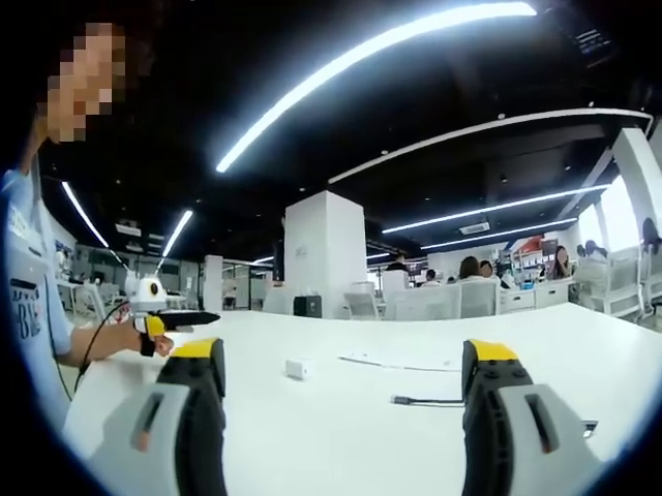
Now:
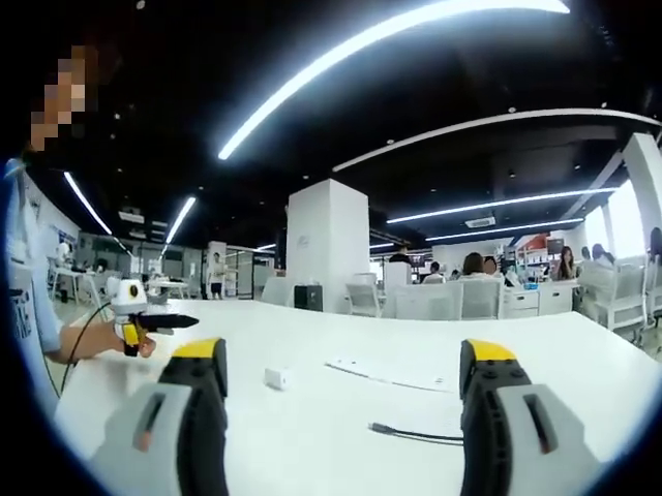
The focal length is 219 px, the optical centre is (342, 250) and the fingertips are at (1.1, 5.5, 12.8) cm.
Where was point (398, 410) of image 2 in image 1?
[412, 388]
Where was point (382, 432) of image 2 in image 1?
[402, 403]
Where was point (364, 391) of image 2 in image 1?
[378, 376]
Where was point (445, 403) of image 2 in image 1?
[454, 380]
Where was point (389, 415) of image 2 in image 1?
[404, 392]
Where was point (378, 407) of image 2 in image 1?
[395, 386]
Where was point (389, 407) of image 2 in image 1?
[403, 387]
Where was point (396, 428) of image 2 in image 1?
[415, 398]
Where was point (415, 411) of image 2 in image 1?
[427, 388]
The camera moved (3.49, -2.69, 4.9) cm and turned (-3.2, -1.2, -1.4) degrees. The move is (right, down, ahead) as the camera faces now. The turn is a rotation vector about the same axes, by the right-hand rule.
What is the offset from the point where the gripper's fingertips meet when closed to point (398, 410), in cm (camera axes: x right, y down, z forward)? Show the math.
In image 1: (412, 388)
Lens distortion: too large to triangulate
Depth ≈ 24.4 cm
Right of the camera ≈ 8.2 cm
Down from the camera ≈ 23.2 cm
Offset = (right, down, depth) - fingertips = (8.2, 23.2, 24.4) - (1.1, 5.5, 12.8) = (7.1, 17.7, 11.6) cm
Between the fingers? no
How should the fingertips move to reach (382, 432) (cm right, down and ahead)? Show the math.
In image 1: (402, 403)
Lens distortion: too large to triangulate
Depth ≈ 19.6 cm
Right of the camera ≈ 5.0 cm
Down from the camera ≈ 22.6 cm
Offset = (right, down, depth) - fingertips = (5.0, 22.6, 19.6) - (1.1, 5.5, 12.8) = (3.9, 17.1, 6.8) cm
Between the fingers? no
